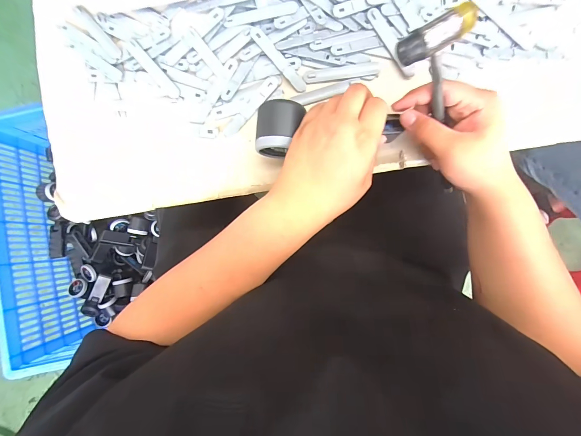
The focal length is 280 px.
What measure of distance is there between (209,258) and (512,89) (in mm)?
404

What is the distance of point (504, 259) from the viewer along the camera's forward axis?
30.9 centimetres

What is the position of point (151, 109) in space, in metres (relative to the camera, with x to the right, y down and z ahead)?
(-0.176, -0.138, 0.360)

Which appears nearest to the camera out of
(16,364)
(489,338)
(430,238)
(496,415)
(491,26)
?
(496,415)

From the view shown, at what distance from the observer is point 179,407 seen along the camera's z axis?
0.174 meters

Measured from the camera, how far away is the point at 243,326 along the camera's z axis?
10.18 inches

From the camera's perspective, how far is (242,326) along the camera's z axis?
25.8 centimetres

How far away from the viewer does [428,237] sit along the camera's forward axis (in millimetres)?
440

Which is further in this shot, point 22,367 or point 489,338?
point 22,367

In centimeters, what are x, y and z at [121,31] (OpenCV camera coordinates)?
(-21.5, -23.7, 36.1)

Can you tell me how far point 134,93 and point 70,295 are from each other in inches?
32.73

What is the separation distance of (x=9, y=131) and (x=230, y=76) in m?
0.804

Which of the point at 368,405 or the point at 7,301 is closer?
the point at 368,405

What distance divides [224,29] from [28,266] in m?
0.840

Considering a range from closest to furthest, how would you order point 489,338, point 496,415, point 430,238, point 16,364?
1. point 496,415
2. point 489,338
3. point 430,238
4. point 16,364

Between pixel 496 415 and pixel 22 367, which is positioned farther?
pixel 22 367

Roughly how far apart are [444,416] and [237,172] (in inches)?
11.85

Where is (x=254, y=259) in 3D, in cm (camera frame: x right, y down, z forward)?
(-3.5, 3.9, 27.3)

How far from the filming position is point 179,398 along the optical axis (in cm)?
18.1

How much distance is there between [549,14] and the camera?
34.0 centimetres

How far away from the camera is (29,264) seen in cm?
77.7

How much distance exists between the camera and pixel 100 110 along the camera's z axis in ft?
1.190

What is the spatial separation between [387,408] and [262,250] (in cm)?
15.6
